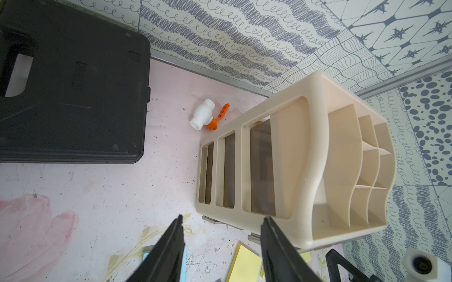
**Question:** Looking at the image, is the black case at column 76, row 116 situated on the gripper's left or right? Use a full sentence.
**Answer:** To reach the black case at column 76, row 116, the hand has to go left.

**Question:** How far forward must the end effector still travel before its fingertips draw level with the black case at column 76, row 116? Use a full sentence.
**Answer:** For the fingertips to be even with the black case at column 76, row 116, the arm must advance 15.0cm.

